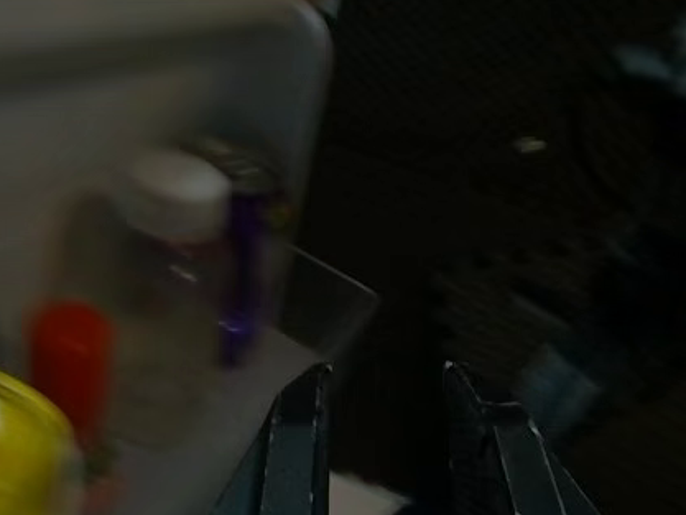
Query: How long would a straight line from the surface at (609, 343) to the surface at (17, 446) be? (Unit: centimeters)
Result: 21.1 centimeters.
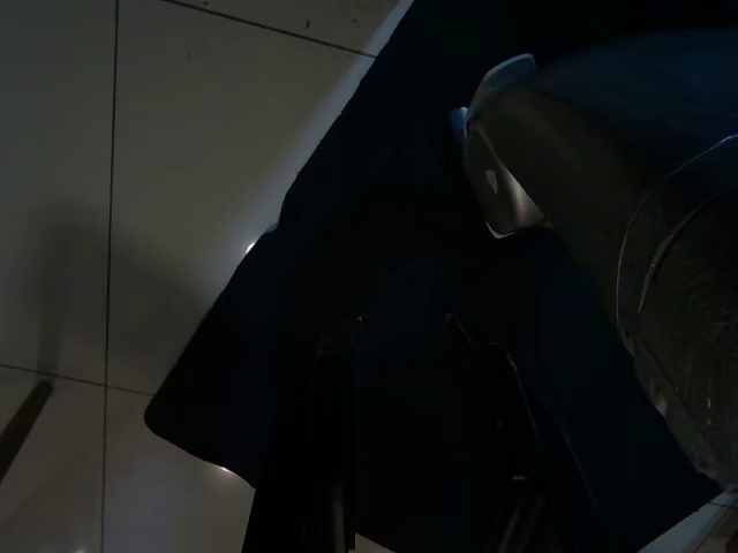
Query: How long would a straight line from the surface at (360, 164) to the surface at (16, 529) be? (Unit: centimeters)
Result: 92.7 centimeters.
